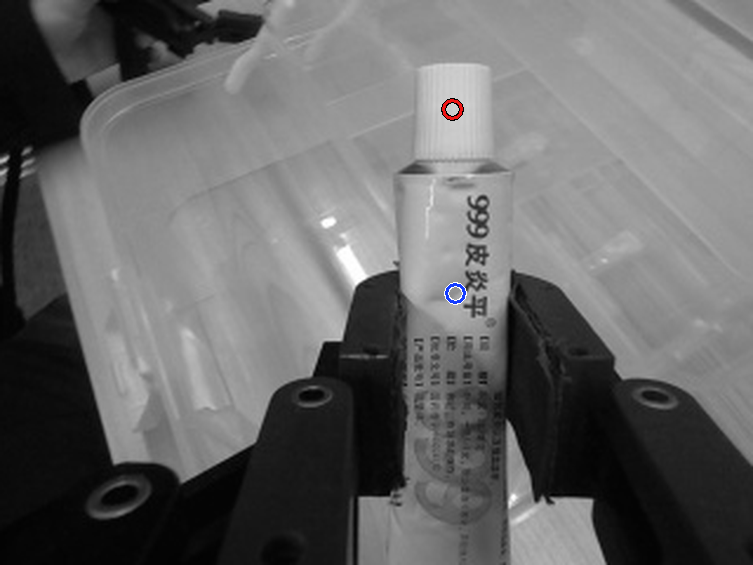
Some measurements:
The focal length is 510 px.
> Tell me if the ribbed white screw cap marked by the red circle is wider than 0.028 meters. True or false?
false
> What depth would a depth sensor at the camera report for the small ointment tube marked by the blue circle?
The camera is 0.093 meters from the small ointment tube marked by the blue circle.
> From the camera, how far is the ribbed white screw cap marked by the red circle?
Close to 0.092 meters.
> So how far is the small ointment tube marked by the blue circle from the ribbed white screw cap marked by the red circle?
Somewhere around 0.033 meters.
